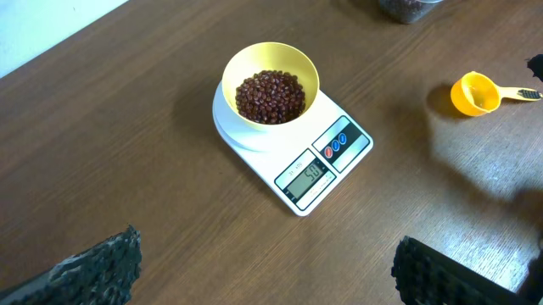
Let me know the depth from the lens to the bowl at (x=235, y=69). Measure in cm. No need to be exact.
36 cm, roughly.
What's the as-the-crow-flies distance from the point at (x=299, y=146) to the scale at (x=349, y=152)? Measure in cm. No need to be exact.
I get 7 cm.
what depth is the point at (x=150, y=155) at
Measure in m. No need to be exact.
0.40 m from the camera.
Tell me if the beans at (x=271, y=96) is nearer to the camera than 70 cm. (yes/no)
Yes.
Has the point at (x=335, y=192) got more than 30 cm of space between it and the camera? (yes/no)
Yes.
